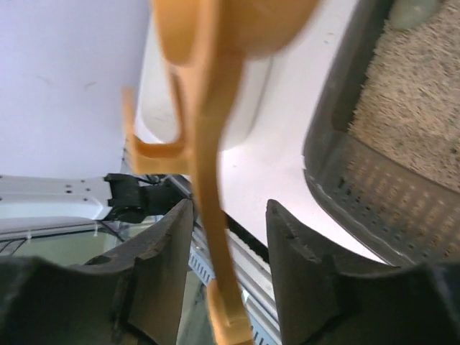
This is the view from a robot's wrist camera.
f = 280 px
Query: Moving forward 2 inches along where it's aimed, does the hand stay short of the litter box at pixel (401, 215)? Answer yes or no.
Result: No
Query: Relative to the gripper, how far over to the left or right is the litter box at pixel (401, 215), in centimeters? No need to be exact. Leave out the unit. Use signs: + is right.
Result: 13
